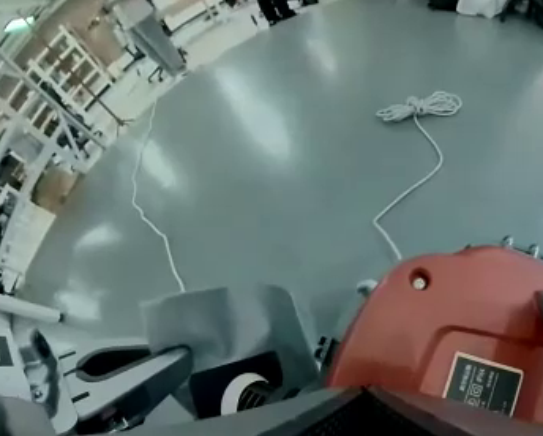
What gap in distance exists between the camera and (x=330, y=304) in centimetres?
53.3

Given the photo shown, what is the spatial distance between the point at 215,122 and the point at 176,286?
77.9cm

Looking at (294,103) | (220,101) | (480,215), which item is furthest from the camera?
(220,101)

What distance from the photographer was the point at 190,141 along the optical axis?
48.26 inches

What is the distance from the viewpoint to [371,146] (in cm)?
72.2

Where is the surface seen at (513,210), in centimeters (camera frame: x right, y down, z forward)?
(61.1, -5.6, 41.9)

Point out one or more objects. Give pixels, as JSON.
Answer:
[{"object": "red vacuum cleaner", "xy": [516, 337]}]

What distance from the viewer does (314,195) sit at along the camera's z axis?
716mm

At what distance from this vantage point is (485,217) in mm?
451

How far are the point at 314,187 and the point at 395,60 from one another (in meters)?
0.789

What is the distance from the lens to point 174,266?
2.802 ft

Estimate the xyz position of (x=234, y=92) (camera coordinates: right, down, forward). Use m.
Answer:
(-0.221, -0.659, 1.308)

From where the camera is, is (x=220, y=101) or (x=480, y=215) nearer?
(x=480, y=215)

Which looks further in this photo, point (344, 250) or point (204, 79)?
point (204, 79)

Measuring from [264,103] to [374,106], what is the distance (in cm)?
50.5

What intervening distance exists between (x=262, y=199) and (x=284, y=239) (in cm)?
17.6

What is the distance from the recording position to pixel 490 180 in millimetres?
490

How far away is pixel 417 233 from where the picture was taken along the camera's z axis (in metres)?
0.517
